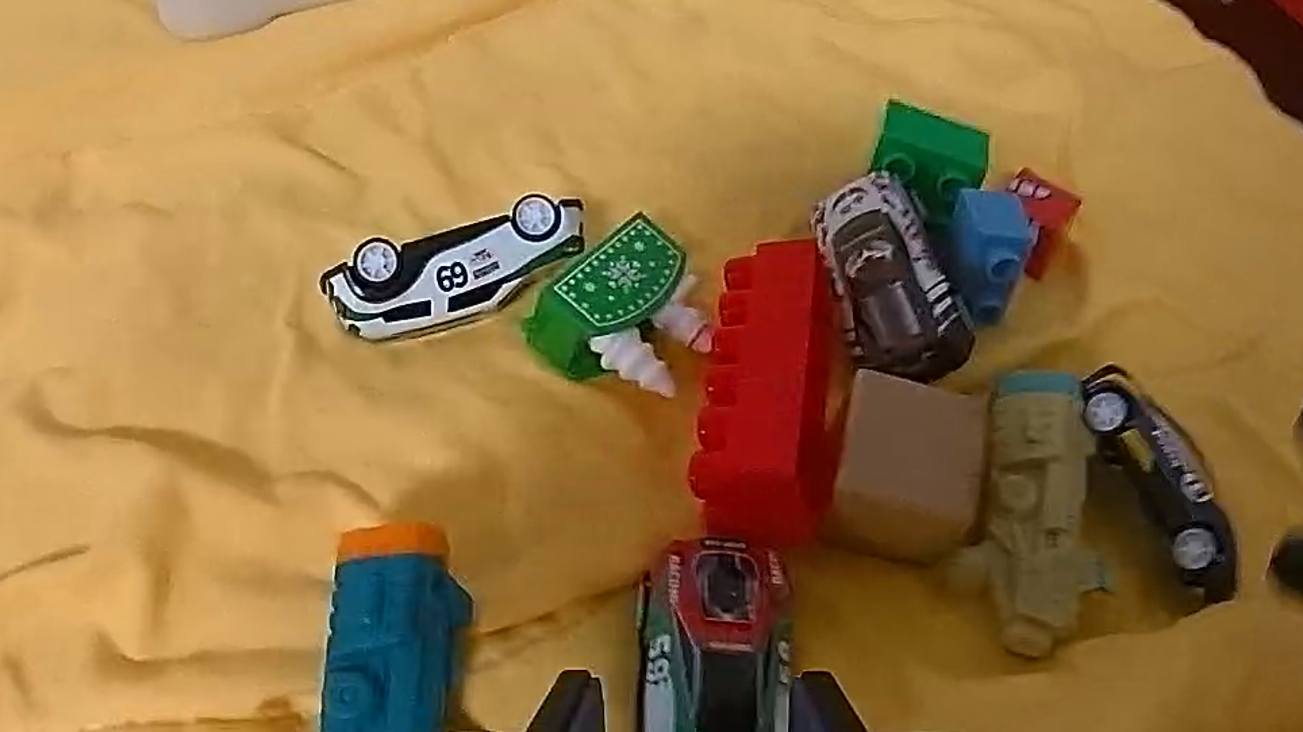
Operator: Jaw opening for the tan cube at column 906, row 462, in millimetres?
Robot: Approximately 30 mm
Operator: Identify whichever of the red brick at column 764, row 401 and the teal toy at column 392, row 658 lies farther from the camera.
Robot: The red brick
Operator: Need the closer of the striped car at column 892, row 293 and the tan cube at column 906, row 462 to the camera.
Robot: The tan cube
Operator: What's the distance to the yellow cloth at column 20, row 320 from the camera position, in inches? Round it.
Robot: Approximately 9 in
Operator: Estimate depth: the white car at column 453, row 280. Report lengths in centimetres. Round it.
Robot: Approximately 22 cm
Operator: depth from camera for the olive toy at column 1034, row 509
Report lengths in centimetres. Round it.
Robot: Approximately 21 cm
